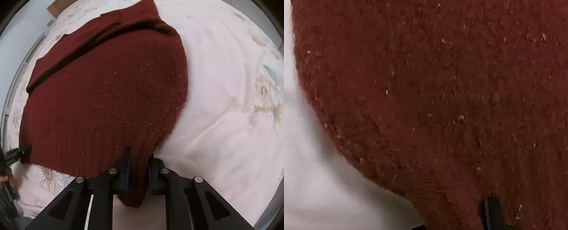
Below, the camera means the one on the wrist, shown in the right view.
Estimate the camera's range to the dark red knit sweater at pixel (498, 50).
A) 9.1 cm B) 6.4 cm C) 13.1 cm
C) 13.1 cm

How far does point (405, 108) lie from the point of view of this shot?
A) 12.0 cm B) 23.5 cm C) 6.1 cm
A) 12.0 cm

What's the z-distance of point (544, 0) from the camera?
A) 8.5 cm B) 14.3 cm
B) 14.3 cm

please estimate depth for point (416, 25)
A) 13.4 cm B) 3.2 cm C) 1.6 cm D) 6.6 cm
A) 13.4 cm

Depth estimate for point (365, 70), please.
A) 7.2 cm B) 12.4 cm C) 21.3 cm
B) 12.4 cm

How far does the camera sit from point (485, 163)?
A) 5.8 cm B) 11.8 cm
B) 11.8 cm

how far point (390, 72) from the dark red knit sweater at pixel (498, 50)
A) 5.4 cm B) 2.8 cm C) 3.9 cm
A) 5.4 cm

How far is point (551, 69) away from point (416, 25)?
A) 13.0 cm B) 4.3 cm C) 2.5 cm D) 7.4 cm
D) 7.4 cm

